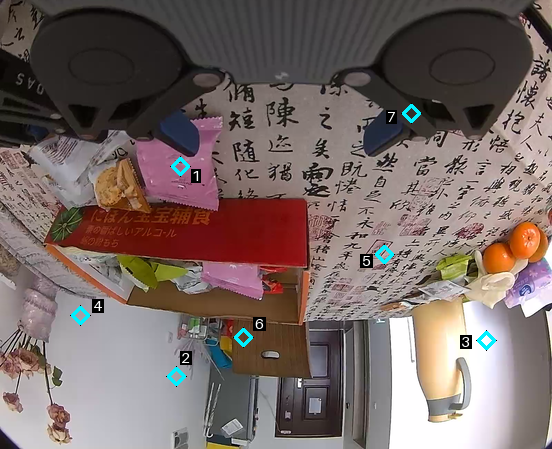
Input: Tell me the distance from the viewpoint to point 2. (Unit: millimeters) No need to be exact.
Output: 1737 millimetres
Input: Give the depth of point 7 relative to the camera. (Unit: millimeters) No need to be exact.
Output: 71 millimetres
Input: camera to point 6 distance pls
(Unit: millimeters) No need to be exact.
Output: 1153 millimetres
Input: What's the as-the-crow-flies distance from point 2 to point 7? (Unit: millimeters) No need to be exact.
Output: 2339 millimetres
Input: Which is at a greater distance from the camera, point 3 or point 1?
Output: point 3
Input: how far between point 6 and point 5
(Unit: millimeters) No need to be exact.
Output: 1038 millimetres
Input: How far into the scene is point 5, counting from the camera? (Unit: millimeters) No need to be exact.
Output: 325 millimetres
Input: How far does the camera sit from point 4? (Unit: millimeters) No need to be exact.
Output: 833 millimetres
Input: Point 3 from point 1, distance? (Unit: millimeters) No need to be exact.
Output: 3557 millimetres
